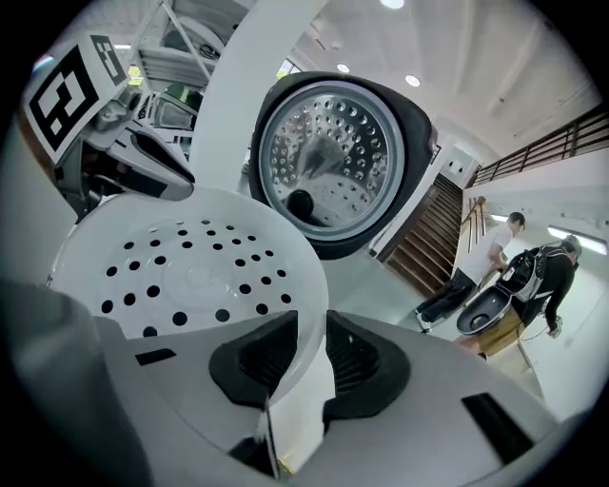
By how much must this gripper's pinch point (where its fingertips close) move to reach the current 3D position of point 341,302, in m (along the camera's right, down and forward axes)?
(0.288, 0.520, 1.178)

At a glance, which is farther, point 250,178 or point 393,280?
point 393,280

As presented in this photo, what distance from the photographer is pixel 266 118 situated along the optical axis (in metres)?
0.19

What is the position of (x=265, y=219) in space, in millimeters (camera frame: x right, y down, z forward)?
(-58, -29, 173)

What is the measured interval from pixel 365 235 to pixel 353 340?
0.14m

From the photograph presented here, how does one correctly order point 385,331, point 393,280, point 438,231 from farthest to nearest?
point 438,231 → point 393,280 → point 385,331

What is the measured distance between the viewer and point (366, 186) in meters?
0.17

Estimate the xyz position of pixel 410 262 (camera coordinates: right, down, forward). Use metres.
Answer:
(1.608, 0.334, 2.051)

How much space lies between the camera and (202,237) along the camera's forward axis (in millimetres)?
150

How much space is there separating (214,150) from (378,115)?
2.449 feet

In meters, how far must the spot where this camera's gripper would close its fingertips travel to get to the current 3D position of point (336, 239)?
0.13

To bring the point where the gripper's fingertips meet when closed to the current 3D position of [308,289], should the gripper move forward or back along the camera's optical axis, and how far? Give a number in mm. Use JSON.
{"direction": "forward", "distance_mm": 29}

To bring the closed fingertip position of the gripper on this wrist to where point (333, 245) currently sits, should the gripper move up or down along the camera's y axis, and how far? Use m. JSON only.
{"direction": "up", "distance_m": 0.048}

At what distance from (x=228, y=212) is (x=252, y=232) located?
1.68 inches

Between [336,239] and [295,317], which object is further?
[336,239]

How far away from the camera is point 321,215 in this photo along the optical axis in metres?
0.22

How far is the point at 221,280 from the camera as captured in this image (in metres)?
0.13

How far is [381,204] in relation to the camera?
165 millimetres

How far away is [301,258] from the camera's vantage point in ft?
0.49

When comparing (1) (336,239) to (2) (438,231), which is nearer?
(1) (336,239)

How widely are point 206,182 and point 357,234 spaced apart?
79.8cm

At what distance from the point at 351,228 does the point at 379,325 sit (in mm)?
141

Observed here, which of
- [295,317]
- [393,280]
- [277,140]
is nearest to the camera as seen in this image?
[295,317]

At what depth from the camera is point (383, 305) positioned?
1419 millimetres

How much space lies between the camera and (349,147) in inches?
6.33

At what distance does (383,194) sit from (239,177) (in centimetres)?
81.8

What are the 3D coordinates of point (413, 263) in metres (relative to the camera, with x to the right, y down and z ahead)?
(1.664, 0.351, 2.046)
